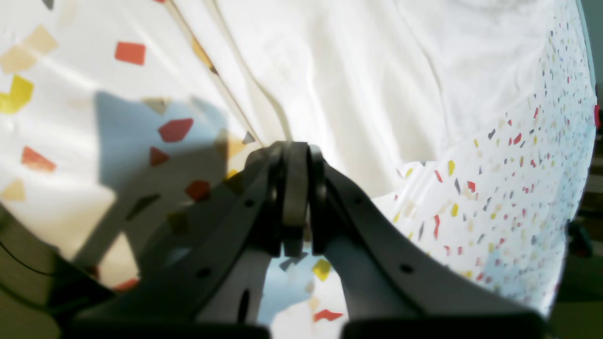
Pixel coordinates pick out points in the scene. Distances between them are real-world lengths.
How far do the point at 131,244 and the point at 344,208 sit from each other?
0.080 metres

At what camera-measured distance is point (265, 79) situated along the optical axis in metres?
0.117

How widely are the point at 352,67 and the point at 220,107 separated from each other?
0.079 m

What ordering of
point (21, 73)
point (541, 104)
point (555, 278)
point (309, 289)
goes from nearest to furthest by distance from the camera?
point (21, 73), point (309, 289), point (541, 104), point (555, 278)

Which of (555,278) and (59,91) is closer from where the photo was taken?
(59,91)

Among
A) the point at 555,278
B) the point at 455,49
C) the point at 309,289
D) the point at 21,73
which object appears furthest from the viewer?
the point at 555,278

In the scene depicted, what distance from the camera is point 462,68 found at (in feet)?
0.676

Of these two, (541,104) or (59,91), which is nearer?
(59,91)

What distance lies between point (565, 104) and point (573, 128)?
2.70 inches

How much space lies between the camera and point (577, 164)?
45.1 cm

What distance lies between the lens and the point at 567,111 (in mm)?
383

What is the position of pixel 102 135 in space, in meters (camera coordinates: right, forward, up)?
(-0.068, 0.087, 0.012)

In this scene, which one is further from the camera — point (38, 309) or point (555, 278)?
point (555, 278)

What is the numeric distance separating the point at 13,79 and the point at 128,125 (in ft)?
0.099

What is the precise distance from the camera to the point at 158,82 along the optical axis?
0.094 meters

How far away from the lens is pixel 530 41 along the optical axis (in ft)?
0.893

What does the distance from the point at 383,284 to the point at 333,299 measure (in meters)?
0.111

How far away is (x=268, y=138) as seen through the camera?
12.2cm

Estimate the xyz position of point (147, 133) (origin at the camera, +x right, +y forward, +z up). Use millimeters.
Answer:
(-57, 95, 13)

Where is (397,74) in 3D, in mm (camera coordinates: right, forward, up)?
(61, 164, 61)

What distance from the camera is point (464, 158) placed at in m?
0.224

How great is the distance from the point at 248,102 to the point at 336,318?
0.137 metres

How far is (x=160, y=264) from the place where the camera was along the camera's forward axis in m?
0.102
